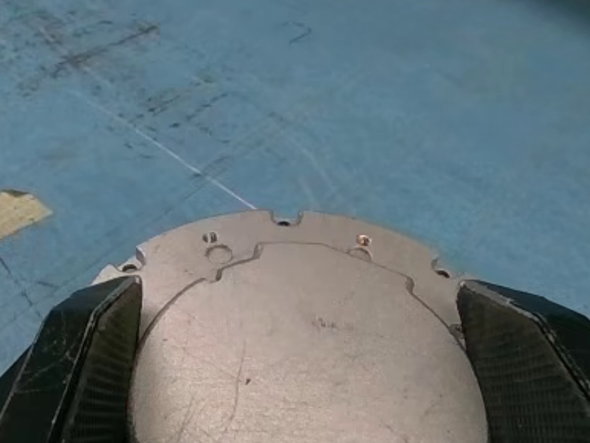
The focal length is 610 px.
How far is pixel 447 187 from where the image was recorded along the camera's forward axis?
0.679 feet

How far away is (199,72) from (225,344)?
158 millimetres

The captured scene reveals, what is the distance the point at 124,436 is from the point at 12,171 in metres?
0.12

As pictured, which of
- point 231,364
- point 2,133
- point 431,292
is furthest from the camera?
point 2,133

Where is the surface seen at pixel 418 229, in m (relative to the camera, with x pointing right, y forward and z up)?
(0.037, 0.190, -0.003)

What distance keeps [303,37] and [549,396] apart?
212mm

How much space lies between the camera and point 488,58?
0.902ft

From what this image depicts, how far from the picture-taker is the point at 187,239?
117mm

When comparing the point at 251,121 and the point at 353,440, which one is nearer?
the point at 353,440

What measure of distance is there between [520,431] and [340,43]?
20.8 cm

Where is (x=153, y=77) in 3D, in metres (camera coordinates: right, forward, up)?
(-0.053, 0.224, 0.054)

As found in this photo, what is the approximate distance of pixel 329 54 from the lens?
25.7 centimetres

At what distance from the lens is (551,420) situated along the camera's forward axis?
7.7 centimetres

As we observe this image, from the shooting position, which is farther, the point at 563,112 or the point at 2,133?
the point at 563,112

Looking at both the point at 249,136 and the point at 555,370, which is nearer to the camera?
the point at 555,370

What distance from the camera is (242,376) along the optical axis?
0.09 metres

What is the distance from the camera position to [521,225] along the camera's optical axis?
19.9cm

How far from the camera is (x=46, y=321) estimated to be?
80mm

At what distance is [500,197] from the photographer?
0.21m

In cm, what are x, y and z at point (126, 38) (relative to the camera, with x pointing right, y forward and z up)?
(-6.8, 24.0, 7.4)

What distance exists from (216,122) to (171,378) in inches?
5.29

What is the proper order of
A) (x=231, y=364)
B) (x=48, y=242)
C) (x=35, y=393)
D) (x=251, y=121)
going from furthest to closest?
1. (x=251, y=121)
2. (x=48, y=242)
3. (x=231, y=364)
4. (x=35, y=393)

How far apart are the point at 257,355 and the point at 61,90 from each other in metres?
0.15
